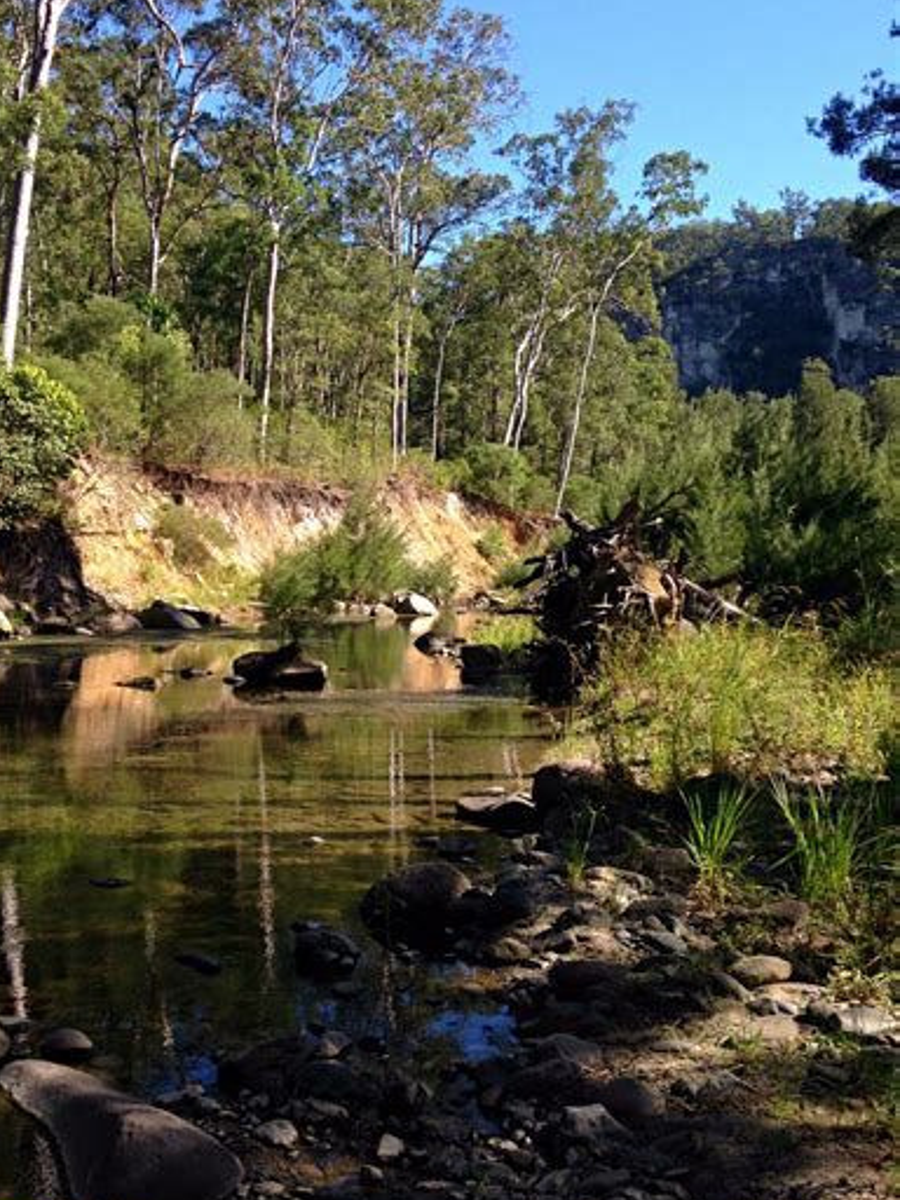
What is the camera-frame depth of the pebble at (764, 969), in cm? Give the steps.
Opposite edges: (729, 972), (792, 969)
True size across the view ≈ 26.5 cm
Size in the image = √((792 − 729)² + (972 − 969)²) = 63 px
Focal length ≈ 1160 px
Depth = focal length × true size ÷ size in the image = 1160 × 26.5 ÷ 63 = 487.9 cm
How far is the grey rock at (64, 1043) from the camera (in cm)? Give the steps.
Opposite edges: (41, 1040), (95, 1051)
True size across the view ≈ 20.3 cm
Size in the image = √((95 − 41)² + (1051 − 1040)²) = 55 px
Depth = focal length × true size ÷ size in the image = 1160 × 20.3 ÷ 55 = 428.1 cm
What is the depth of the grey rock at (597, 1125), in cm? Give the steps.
Opposite edges: (567, 1129), (622, 1124)
True size across the view ≈ 17.1 cm
Size in the image = √((622 − 567)² + (1129 − 1124)²) = 55 px
Depth = focal length × true size ÷ size in the image = 1160 × 17.1 ÷ 55 = 360.7 cm
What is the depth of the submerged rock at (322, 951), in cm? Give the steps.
Opposite edges: (292, 951), (361, 951)
True size across the view ≈ 31.0 cm
Size in the image = 361 − 292 = 69 px
Depth = focal length × true size ÷ size in the image = 1160 × 31.0 ÷ 69 = 521.2 cm
